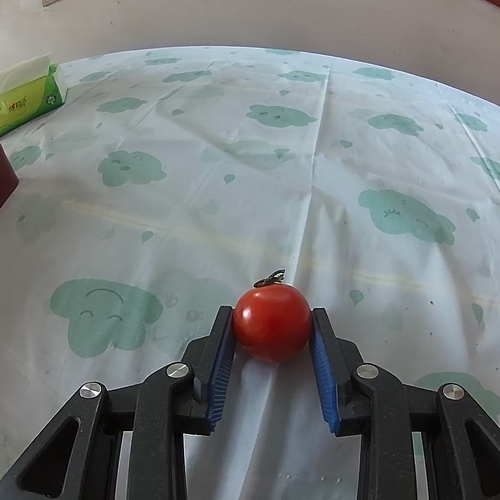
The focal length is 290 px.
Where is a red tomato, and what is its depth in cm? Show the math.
Location: (273, 315)
Endpoints: (247, 292), (299, 350)
Size in pixels = sqrt((299 - 247)^2 + (350 - 292)^2) = 78 px
True size ≈ 3.0 cm
Depth = focal length * true size / size in pixels = 290 * 3.0 / 78 = 11.2 cm
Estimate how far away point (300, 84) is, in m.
0.32
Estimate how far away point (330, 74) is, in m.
0.35
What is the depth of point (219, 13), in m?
0.56
